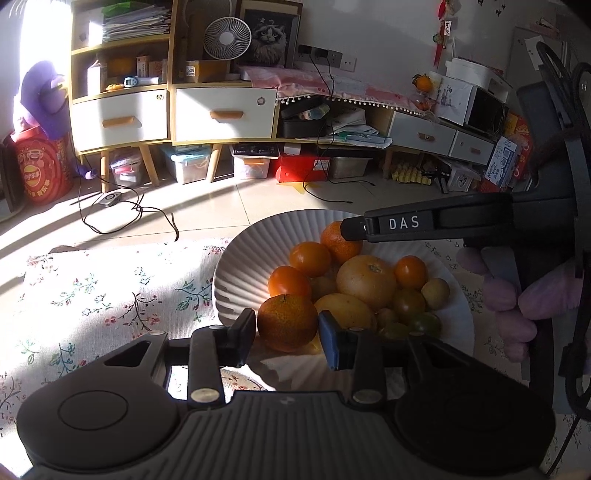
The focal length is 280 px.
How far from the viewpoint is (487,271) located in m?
0.129

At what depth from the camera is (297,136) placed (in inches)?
39.43

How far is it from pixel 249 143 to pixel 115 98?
0.552m

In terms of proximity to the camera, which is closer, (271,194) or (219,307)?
(219,307)

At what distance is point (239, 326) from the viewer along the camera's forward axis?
111 millimetres

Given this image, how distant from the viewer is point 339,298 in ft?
0.603

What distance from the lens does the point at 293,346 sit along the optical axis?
146mm

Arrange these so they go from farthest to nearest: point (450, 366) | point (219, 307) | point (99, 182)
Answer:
point (99, 182) > point (219, 307) > point (450, 366)

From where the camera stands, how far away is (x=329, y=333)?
0.110 meters

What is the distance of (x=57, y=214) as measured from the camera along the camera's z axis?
0.770m

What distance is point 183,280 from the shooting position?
221 millimetres

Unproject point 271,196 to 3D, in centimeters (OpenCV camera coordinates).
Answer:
(-5.8, -21.1, 102.4)

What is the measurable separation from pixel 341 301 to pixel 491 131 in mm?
1802

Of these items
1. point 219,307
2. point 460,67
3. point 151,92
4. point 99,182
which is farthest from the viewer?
point 460,67

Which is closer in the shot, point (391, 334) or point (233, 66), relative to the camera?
point (391, 334)

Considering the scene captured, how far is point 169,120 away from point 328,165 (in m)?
0.674

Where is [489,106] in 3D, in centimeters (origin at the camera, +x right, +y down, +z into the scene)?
(117.2, -84.6, 109.3)

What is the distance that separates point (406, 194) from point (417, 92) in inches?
24.56

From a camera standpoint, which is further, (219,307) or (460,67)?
(460,67)

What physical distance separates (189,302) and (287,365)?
9.7 centimetres

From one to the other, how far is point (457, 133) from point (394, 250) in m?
1.401

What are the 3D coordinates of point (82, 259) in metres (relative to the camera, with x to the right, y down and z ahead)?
(-0.204, 0.006, 0.221)

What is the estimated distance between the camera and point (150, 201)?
2.969 feet
